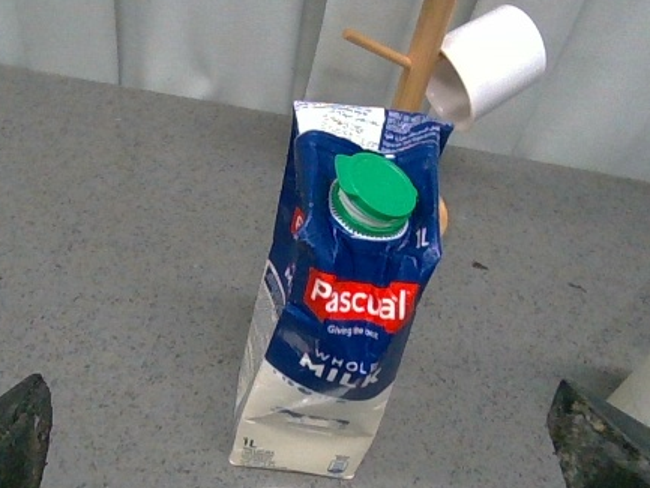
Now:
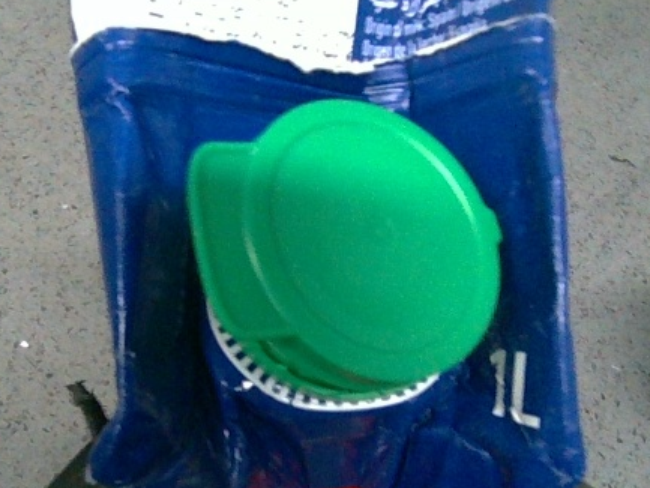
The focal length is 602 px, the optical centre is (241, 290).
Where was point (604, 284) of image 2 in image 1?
[554, 359]
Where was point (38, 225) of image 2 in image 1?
[178, 274]
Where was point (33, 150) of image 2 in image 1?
[178, 233]
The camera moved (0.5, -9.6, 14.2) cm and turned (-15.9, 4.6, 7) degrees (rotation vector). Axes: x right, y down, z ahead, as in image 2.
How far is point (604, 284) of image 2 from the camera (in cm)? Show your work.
Match in image 1: (554, 359)
Lens distortion: small
Without the rotation = (554, 359) rotated by (15.9, -4.6, -7) degrees = (495, 156)
Parallax in y = 156 - 284 = -128 px
Pixels from centre = 156 - 290 = -134 px
Depth = (focal length * move down - pixels from centre * move ahead) / parallax = (602 * (-9.6) - (-134) * 14.2) / (-128) = (-5779.2 - (-1902.8)) / (-128) = -3876.4 / (-128) = 30.3 cm
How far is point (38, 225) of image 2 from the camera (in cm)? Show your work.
Match in image 1: (178, 274)
Lens distortion: small
Without the rotation = (178, 274) rotated by (15.9, -4.6, -7) degrees = (112, 112)
Parallax in y = 112 - 225 = -113 px
Pixels from centre = 112 - 290 = -178 px
Depth = (focal length * move down - pixels from centre * move ahead) / parallax = (602 * (-9.6) - (-178) * 14.2) / (-113) = (-5779.2 - (-2527.6)) / (-113) = -3251.6 / (-113) = 28.8 cm
